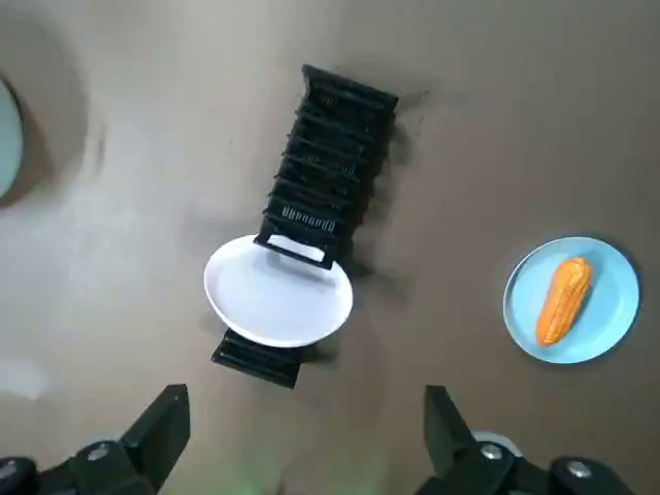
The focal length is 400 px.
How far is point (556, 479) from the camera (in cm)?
9.0
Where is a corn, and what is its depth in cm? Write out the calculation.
Location: (564, 298)
Edge pixels: (549, 345), (579, 256)
Span in pixels = √((579 - 549)² + (345 - 256)²) = 94 px
True span ≈ 13.1 cm
Depth = focal length · true span / span in pixels = 400 · 13.1 / 94 = 55.7 cm
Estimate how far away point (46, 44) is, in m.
0.547
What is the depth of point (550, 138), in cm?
53.6
